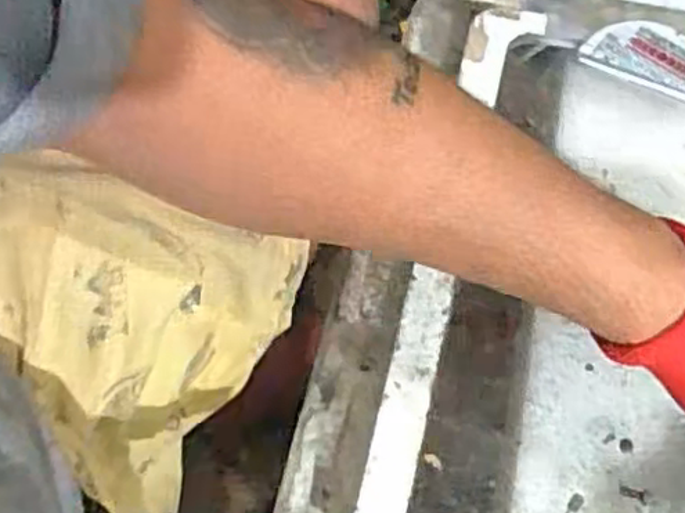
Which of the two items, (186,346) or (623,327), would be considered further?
(186,346)

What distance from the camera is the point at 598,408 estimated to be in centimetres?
44.6

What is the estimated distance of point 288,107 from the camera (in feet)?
0.92

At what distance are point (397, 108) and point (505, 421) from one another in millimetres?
216

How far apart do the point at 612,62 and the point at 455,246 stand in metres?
0.24

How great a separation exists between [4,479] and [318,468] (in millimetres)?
175

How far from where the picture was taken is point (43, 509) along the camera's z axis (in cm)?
34.1

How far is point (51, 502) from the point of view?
34.8cm

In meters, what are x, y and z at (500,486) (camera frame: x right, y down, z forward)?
(0.083, 0.115, 0.443)

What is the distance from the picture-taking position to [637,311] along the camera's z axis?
31.9 cm

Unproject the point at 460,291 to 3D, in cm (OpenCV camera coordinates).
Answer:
(6.7, 1.8, 47.0)

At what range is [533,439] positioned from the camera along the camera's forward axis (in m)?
0.45

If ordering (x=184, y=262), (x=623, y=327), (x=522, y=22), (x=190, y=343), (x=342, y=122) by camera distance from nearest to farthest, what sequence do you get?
(x=342, y=122) → (x=623, y=327) → (x=184, y=262) → (x=190, y=343) → (x=522, y=22)

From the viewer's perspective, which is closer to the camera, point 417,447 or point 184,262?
point 184,262

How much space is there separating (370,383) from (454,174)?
0.19 meters

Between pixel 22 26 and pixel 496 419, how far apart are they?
12.04 inches

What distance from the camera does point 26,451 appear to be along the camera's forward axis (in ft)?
1.15

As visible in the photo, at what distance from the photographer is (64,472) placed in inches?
14.39

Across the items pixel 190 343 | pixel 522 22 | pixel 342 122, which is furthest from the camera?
pixel 522 22

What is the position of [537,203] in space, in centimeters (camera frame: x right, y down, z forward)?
(7.5, -2.0, 31.3)

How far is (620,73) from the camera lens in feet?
1.60

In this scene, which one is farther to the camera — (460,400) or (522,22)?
(522,22)

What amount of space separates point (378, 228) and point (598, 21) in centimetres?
28.1
